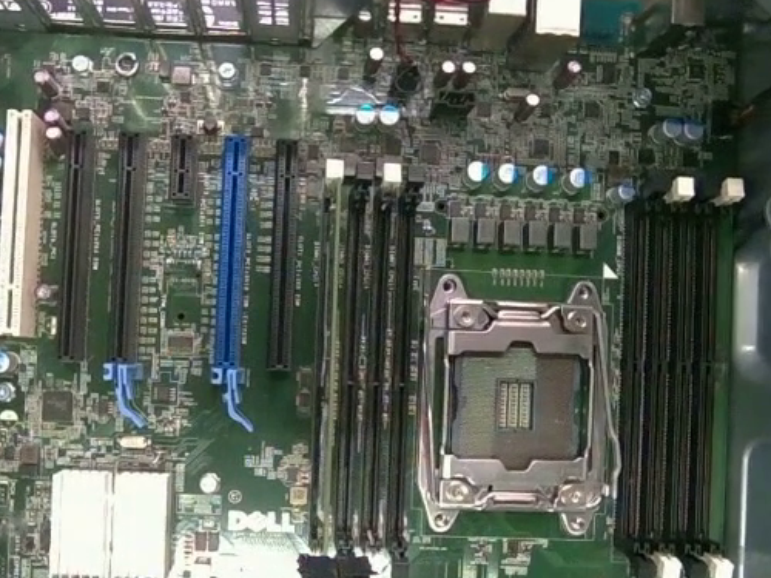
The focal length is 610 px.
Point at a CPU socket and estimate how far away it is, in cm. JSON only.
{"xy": [515, 427], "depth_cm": 24.3}
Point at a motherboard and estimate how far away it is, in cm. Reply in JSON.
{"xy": [341, 296], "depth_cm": 24.3}
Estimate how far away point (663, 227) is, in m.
0.24
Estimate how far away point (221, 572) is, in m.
0.24
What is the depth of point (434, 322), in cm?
24.4
